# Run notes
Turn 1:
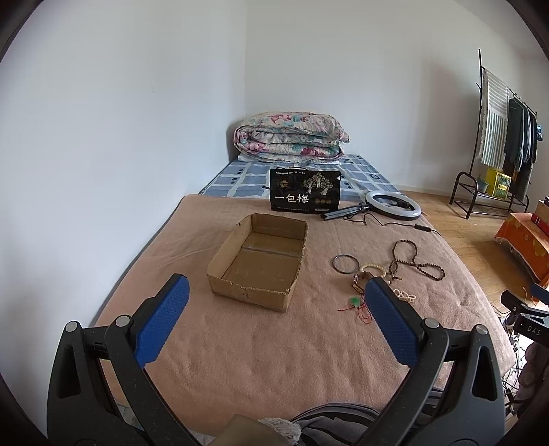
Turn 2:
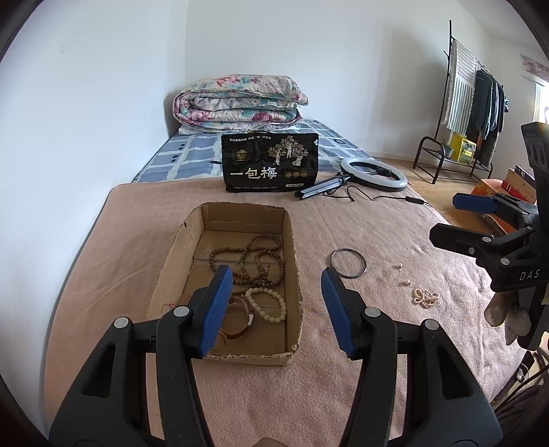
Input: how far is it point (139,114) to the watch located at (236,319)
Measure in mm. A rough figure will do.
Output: 802 millimeters
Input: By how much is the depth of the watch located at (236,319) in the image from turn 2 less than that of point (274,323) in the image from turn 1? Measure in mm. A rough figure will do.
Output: 103 millimeters
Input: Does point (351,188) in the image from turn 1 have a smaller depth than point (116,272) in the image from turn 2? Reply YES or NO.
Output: NO
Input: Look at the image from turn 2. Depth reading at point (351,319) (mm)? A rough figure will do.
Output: 73 millimeters
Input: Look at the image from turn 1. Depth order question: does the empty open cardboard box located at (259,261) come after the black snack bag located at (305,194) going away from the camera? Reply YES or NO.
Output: NO
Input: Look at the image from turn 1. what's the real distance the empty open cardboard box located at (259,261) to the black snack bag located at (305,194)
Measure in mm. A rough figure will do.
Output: 297 millimeters
